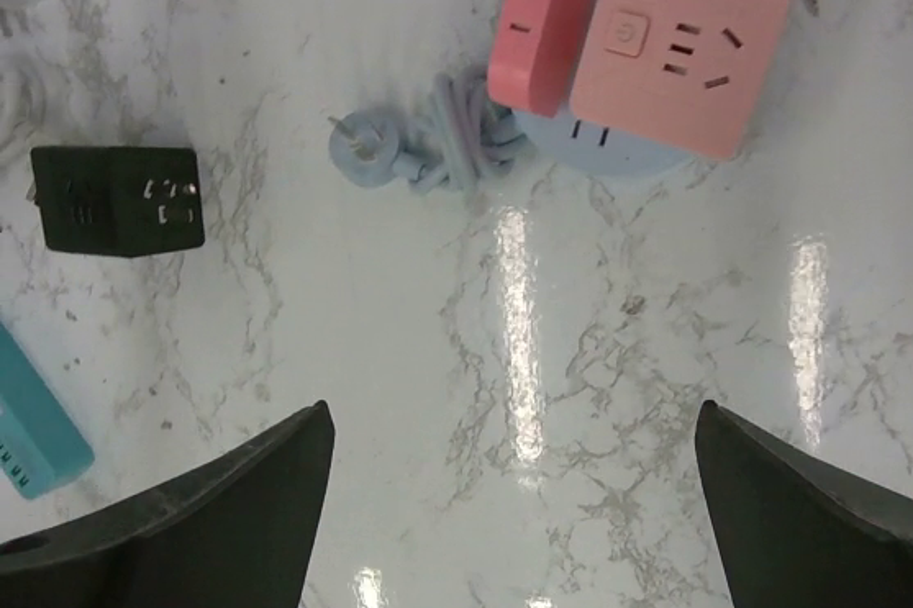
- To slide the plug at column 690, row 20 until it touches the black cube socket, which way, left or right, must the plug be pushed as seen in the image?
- Left.
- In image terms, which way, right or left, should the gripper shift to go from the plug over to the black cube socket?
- Left.
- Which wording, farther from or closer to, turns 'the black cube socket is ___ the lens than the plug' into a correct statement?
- Farther from.
